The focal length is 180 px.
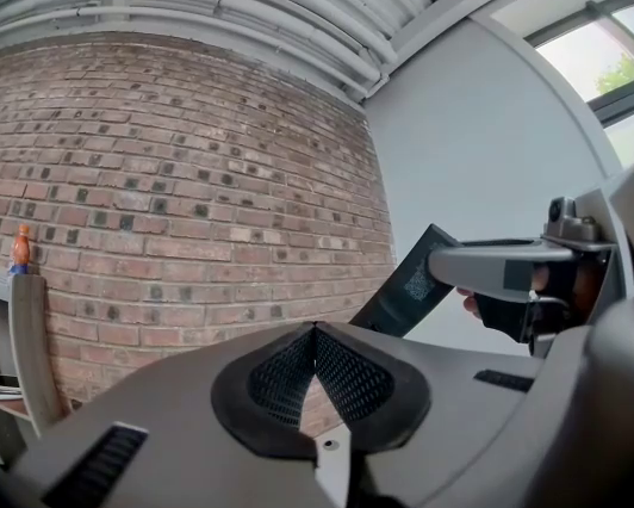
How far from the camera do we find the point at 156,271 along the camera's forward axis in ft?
1.170

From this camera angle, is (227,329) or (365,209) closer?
(227,329)

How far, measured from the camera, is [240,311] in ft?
1.537

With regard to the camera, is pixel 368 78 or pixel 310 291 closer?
pixel 310 291

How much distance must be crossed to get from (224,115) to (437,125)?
102.9 cm

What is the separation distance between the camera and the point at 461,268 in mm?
98

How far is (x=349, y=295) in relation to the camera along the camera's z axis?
71.1 centimetres

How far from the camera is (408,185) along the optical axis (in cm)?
87.9

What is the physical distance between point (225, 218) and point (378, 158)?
99.9 cm

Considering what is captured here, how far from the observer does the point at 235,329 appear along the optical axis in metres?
0.452

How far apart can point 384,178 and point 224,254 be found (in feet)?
3.183

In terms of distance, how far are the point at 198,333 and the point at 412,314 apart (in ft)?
1.603

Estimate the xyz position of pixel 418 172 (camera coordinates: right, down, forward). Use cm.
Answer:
(55.0, -42.7, 82.6)

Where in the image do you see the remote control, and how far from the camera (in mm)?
(411,284), 131 mm

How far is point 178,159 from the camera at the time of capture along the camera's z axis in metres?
0.403

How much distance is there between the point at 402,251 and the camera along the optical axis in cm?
91.7

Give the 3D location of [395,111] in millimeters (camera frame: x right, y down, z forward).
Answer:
(515, -905, 894)

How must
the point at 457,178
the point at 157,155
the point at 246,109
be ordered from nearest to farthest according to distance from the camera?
the point at 157,155 → the point at 246,109 → the point at 457,178
